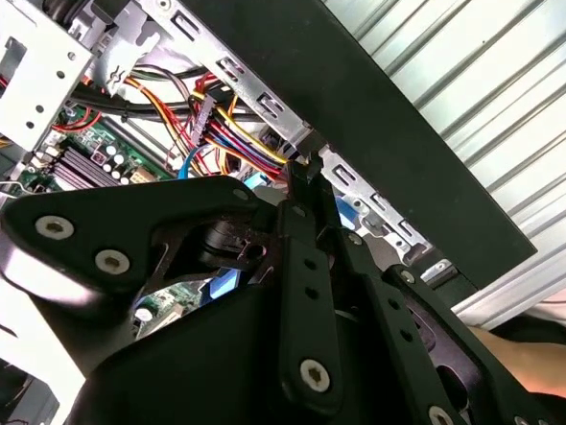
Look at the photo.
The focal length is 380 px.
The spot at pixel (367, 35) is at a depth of 30.3 cm.
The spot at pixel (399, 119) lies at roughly 16.0 cm from the camera.
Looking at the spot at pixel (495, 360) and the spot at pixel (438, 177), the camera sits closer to the spot at pixel (495, 360).
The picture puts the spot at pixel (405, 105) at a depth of 15.7 cm.
